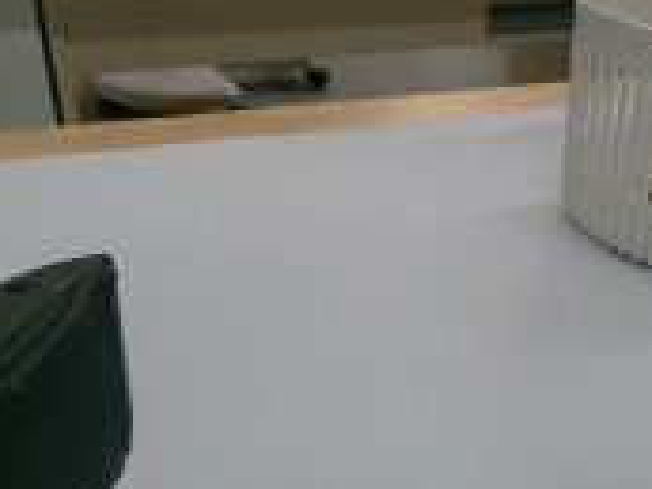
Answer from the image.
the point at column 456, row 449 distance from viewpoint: 25.0 cm.
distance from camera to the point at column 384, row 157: 43.9 cm.
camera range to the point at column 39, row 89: 142.4 cm.
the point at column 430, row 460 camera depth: 24.6 cm.
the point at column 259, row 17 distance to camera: 149.3 cm.
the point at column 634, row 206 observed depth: 32.7 cm.
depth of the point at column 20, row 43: 137.9 cm.
